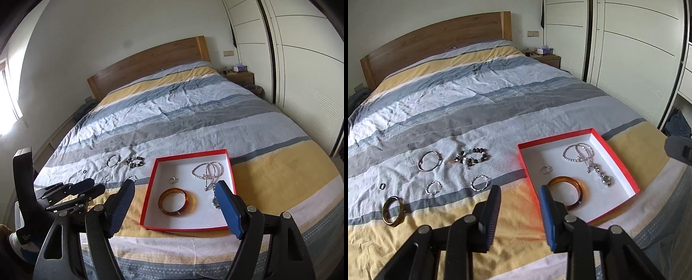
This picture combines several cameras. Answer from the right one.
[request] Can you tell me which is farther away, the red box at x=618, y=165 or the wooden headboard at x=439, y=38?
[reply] The wooden headboard is farther.
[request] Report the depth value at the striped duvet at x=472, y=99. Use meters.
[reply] Estimated at 0.602 m.
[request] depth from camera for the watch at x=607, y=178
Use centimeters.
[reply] 29.5 cm or so.
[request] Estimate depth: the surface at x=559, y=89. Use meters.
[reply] Looks like 0.650 m.
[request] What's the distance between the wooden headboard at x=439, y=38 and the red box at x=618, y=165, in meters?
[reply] Estimated: 1.870 m.
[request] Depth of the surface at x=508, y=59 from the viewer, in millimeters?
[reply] Maybe 1149 mm.
